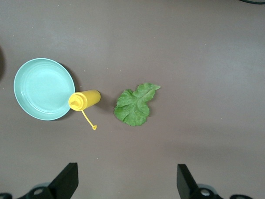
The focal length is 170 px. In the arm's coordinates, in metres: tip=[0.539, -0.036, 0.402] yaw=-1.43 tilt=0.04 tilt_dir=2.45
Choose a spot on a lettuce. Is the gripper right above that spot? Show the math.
Lettuce: at (135, 104)
Where the gripper would land: (139, 107)
Error right in the picture ~ -0.012 m
Error up in the picture ~ 0.009 m
Picture right, in the arm's axes = (cos(yaw), sin(yaw)) = (cos(-1.43), sin(-1.43)) = (0.140, -0.990)
Picture up, in the arm's axes = (-sin(yaw), cos(yaw)) = (0.990, 0.140)
Move = error right * picture right + error up * picture up = -0.012 * (0.140, -0.990) + 0.009 * (0.990, 0.140) = (0.007, 0.013) m
Goal = tip + move = (0.539, -0.036) + (0.007, 0.013) = (0.546, -0.023) m
Length of the move = sqrt(0.007**2 + 0.013**2) = 0.015 m
Lined up (within 0.02 m)? 0.015 < 0.02, so yes
